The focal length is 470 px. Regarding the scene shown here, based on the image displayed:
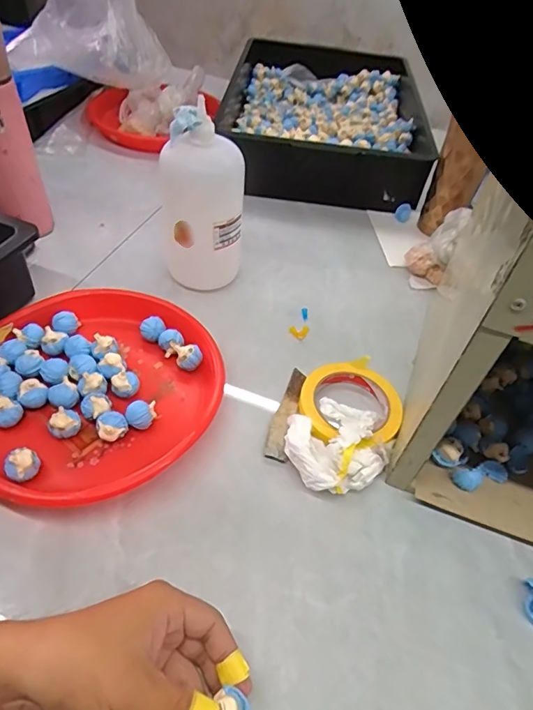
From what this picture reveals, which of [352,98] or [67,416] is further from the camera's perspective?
[352,98]

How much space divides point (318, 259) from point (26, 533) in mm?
494

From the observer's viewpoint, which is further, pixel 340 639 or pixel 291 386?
pixel 291 386

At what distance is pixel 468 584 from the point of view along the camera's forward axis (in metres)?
0.387

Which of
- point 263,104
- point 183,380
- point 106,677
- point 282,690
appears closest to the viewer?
point 106,677

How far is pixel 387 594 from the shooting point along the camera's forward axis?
37.8cm

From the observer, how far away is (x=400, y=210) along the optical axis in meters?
0.751

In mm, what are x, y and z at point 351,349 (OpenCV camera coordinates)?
(102, -7, 559)

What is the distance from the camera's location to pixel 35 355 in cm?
48.0

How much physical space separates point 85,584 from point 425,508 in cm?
29.6

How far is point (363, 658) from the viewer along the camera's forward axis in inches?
13.69

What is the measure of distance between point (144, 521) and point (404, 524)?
228mm

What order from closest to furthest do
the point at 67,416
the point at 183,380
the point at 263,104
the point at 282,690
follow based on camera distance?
1. the point at 282,690
2. the point at 67,416
3. the point at 183,380
4. the point at 263,104

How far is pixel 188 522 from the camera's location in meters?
0.403

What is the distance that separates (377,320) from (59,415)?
1.259 ft

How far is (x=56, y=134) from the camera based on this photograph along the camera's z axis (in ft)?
2.630

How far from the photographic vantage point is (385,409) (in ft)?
1.611

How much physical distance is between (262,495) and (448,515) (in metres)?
0.169

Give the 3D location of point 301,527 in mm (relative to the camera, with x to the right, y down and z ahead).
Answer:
(31, 150, 406)

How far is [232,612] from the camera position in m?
0.364

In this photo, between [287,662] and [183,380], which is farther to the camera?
[183,380]

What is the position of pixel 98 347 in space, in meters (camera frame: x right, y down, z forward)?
(-0.177, -0.008, 0.492)

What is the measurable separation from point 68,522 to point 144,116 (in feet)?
2.362
